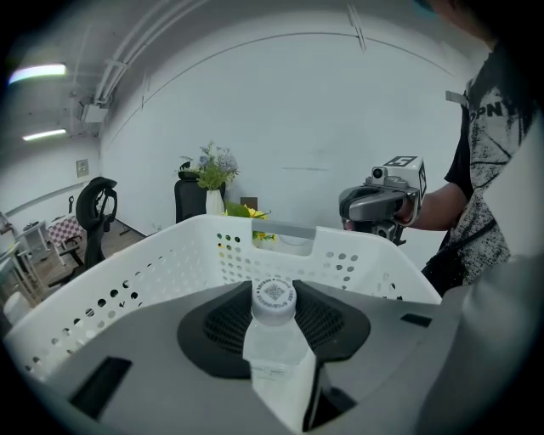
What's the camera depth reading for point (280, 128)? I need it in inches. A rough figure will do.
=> 29 in
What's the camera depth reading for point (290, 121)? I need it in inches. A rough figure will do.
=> 27 in
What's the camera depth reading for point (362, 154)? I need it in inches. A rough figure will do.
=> 25 in
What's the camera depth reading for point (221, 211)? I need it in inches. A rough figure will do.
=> 19 in
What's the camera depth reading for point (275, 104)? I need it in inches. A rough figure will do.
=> 27 in
